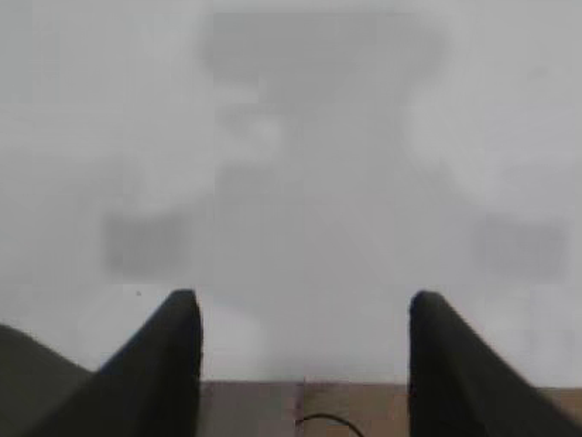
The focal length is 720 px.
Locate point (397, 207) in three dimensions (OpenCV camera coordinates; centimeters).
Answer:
(3.8, -0.4, 25.4)

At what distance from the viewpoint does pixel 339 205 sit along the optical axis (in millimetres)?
255

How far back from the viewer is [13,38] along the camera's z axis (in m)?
0.248

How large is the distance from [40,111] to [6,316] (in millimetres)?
76

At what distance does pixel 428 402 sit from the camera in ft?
0.353

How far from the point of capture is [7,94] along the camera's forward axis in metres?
0.252

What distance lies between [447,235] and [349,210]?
3.6cm

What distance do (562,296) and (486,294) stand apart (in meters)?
0.027

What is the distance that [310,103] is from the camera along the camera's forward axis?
24.7 centimetres

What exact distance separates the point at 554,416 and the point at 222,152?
0.596 ft

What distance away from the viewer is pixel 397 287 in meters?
0.261

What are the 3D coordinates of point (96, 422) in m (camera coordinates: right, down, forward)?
(-0.021, 0.022, 0.084)

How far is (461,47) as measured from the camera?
241 mm

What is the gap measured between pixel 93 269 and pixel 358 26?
0.127m

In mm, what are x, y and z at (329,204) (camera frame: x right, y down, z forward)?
(14, -5, 255)

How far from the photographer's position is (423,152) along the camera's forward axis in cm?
25.0

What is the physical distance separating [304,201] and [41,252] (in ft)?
0.315

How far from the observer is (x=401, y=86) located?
0.245 m
